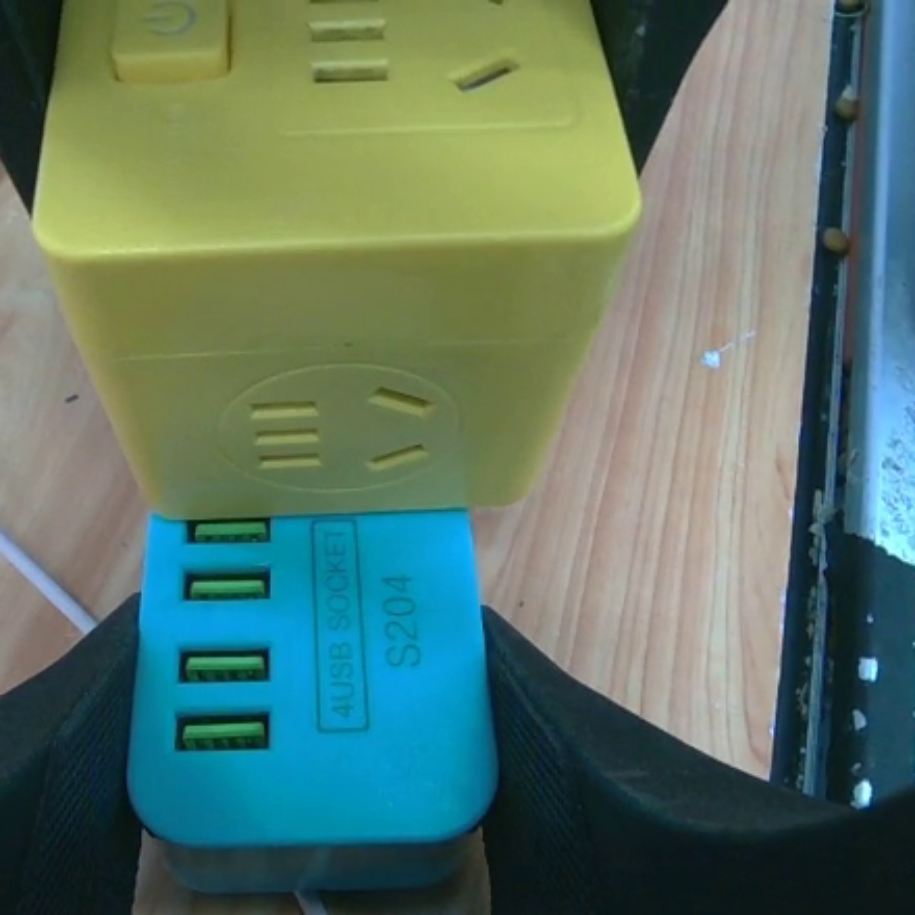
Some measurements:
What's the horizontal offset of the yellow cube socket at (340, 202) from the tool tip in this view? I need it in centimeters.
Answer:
Right 0.2 cm.
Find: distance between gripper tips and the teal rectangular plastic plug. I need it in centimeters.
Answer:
Approx. 3.5 cm.
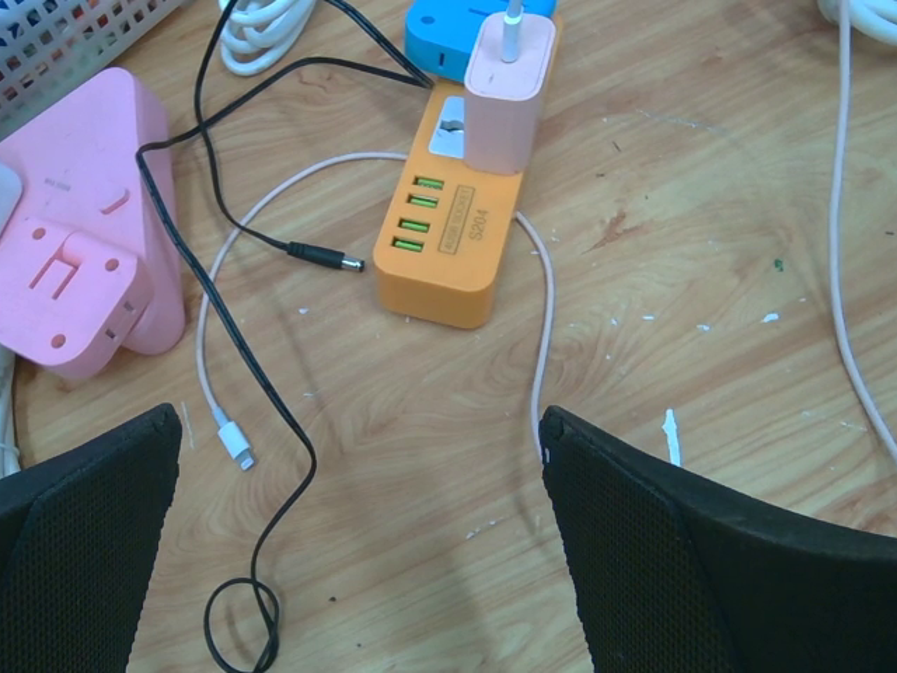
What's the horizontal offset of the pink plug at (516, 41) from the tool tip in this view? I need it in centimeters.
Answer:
Right 5.3 cm.
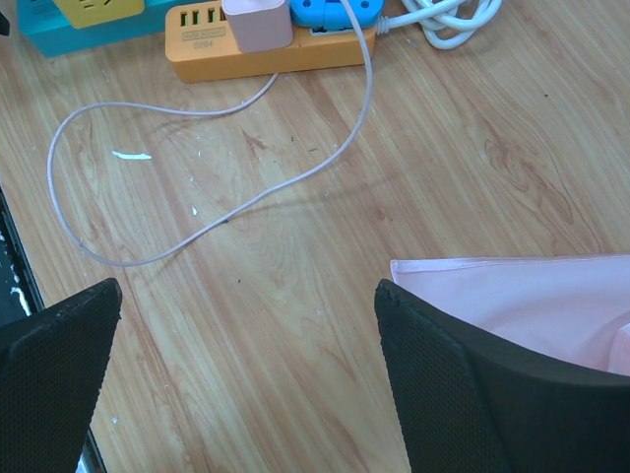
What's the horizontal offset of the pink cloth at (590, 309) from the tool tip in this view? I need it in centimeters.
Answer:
Right 22.6 cm.
